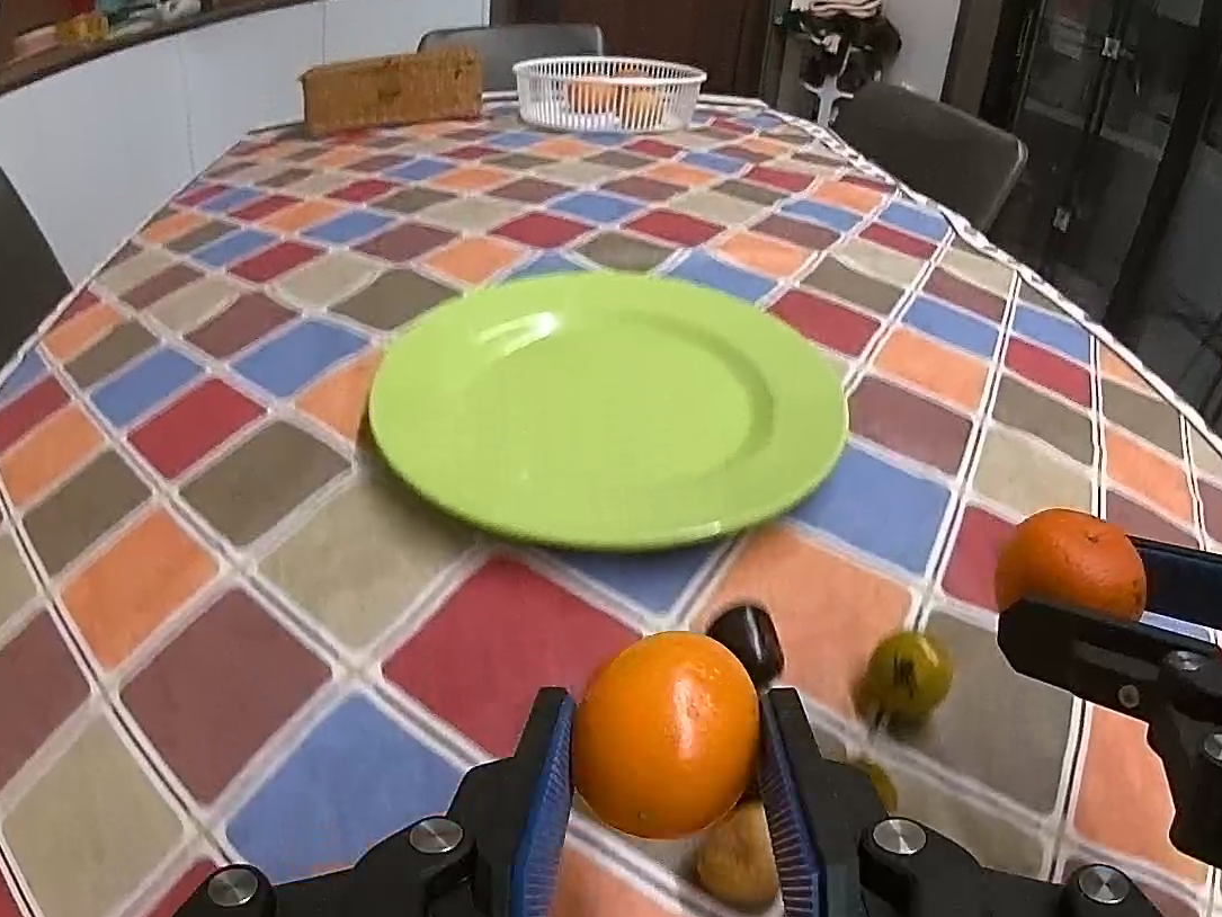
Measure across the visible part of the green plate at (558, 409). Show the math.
True size ~ 21.4 cm
Opposite edges: (369, 411), (845, 411)
Size in pixels = 845 - 369 = 476 px
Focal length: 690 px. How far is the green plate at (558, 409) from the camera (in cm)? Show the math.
Depth = focal length * true size / size in pixels = 690 * 21.4 / 476 = 31.0 cm
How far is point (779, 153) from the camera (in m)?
0.757
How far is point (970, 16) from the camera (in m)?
1.375
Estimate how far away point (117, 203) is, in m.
1.044
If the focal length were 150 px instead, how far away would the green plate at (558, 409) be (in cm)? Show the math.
Depth = focal length * true size / size in pixels = 150 * 21.4 / 476 = 6.7 cm
